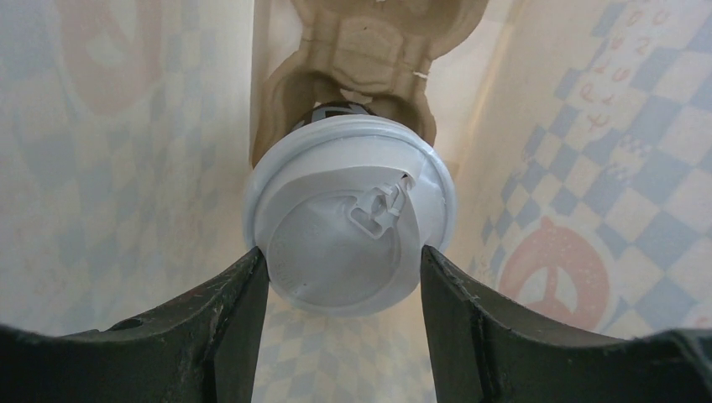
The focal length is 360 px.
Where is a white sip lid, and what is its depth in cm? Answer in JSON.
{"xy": [349, 196], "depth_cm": 13.1}
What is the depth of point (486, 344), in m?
0.07
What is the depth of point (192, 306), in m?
0.09
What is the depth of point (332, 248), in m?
0.14
